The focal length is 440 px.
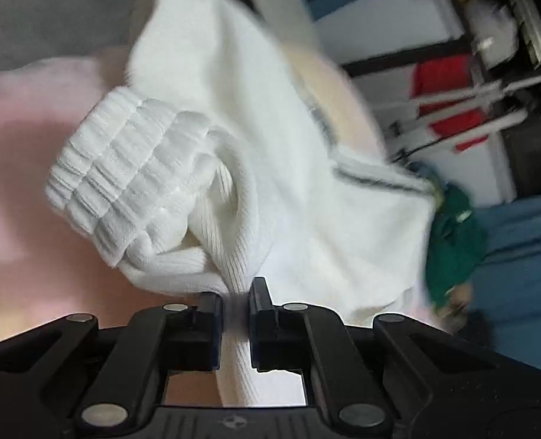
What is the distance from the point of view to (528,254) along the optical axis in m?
1.884

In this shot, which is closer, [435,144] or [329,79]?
[329,79]

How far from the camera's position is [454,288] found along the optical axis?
1869mm

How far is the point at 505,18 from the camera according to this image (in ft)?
6.848

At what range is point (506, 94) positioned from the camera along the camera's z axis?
124.7 centimetres

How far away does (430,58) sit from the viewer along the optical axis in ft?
3.549

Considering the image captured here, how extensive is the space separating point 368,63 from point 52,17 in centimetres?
91.2

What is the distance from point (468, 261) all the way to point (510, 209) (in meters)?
0.365

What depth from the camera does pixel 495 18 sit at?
2087 millimetres

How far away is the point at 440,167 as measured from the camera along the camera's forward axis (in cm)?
194.4

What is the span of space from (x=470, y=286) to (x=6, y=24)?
2207 millimetres

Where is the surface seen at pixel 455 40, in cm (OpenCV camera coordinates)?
(49.7, -45.7, 103.5)

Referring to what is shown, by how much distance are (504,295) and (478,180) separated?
617 mm

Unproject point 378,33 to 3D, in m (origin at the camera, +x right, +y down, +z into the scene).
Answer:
(0.501, -0.828, 1.854)

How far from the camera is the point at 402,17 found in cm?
178.8

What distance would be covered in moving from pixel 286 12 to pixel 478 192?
1.227 meters

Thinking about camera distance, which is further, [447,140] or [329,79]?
[447,140]

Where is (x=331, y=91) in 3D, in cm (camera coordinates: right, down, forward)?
(10.1, -20.5, 69.8)

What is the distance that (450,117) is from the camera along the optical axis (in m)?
1.452

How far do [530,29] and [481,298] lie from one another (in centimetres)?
145.4
